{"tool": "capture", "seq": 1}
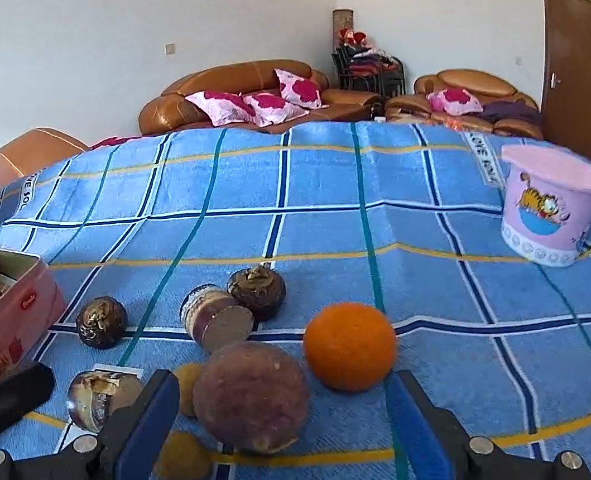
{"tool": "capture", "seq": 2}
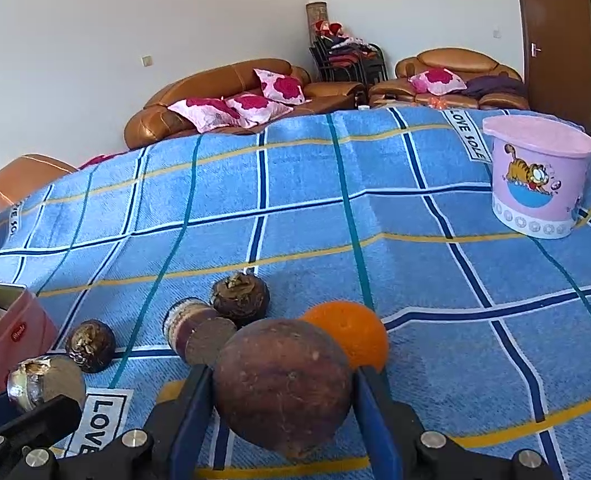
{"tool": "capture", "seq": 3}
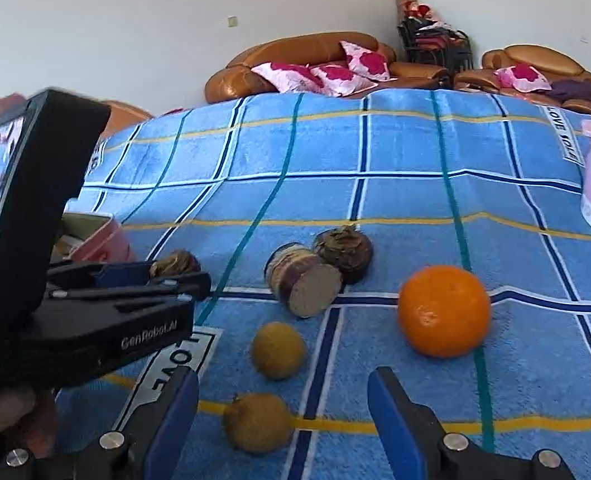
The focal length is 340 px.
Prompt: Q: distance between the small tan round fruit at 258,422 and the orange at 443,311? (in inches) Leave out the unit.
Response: 3.6

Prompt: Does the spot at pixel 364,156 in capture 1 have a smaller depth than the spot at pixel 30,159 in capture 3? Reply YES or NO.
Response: NO.

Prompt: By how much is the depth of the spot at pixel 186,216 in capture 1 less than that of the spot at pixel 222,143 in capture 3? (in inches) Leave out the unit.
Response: 2.1

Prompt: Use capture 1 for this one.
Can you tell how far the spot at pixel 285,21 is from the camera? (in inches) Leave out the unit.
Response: 124.5

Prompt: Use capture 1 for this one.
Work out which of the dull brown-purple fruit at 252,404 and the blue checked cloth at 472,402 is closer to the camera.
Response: dull brown-purple fruit

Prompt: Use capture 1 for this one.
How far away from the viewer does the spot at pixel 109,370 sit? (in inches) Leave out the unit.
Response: 6.8

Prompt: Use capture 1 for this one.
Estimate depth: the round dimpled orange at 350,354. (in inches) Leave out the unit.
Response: 5.9

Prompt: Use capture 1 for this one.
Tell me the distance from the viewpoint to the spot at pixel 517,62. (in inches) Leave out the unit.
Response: 111.3

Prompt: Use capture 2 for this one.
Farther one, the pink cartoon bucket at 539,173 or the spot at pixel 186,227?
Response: spot at pixel 186,227

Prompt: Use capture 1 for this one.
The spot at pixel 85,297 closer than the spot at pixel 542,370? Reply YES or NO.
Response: NO.

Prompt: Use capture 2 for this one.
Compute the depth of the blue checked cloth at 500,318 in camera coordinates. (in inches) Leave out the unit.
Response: 6.8

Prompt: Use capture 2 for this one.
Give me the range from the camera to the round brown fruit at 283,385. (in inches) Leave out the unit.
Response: 3.7

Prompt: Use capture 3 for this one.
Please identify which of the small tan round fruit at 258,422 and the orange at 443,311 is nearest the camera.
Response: small tan round fruit

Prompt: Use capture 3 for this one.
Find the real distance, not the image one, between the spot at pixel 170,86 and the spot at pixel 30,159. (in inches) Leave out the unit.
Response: 100.2

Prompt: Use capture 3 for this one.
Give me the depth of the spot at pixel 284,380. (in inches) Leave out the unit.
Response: 6.0

